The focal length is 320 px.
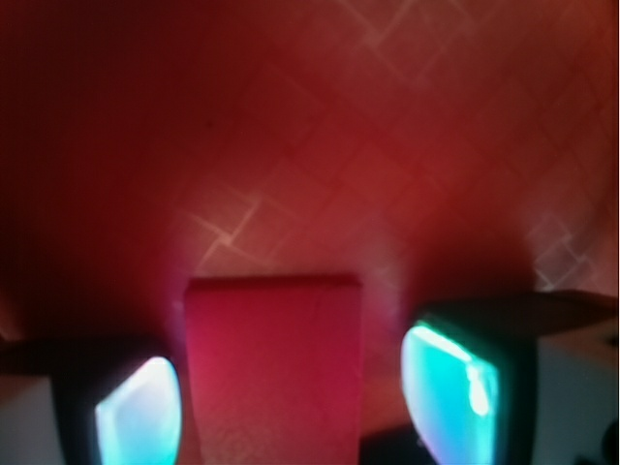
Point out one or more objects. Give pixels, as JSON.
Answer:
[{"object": "block", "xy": [273, 368]}]

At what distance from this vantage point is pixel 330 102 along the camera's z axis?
5.6 centimetres

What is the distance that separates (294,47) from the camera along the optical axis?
0.053 meters

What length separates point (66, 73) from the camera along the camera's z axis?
0.050 m

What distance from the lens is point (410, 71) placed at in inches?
2.20

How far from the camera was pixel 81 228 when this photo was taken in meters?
0.058

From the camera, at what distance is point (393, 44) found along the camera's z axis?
55 millimetres

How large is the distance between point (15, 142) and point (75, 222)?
0.018m

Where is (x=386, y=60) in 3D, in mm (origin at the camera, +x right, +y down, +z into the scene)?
(16, -31, 55)

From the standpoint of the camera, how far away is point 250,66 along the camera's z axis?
0.175 feet

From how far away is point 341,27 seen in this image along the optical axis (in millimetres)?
53

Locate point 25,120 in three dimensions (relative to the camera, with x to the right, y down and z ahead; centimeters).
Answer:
(-4.8, -2.1, 5.3)
